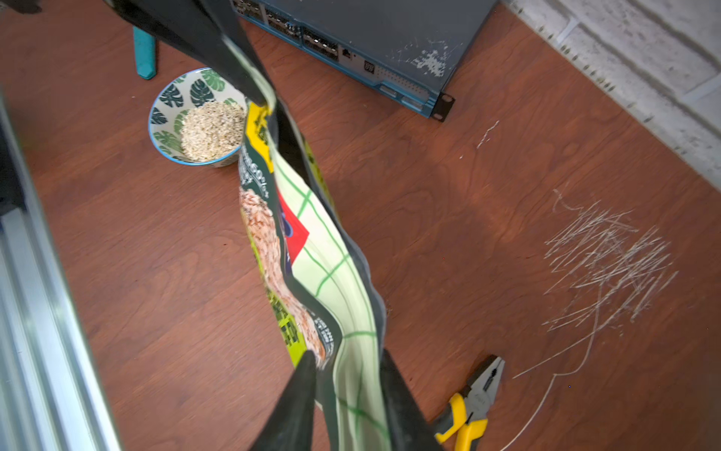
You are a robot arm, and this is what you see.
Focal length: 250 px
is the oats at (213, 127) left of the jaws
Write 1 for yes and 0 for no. 1
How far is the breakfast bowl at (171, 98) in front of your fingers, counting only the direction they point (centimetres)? around 27.2 cm
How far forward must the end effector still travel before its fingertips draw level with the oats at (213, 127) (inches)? around 10.4 in
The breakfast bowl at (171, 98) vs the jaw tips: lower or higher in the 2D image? higher
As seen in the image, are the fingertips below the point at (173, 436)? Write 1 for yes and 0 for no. 0
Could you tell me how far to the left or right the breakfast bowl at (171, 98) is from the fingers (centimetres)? left: 21.8 cm
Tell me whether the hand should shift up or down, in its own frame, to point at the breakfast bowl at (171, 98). up
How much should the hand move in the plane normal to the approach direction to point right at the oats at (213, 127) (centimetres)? left: 17.0 cm and up: 4.4 cm
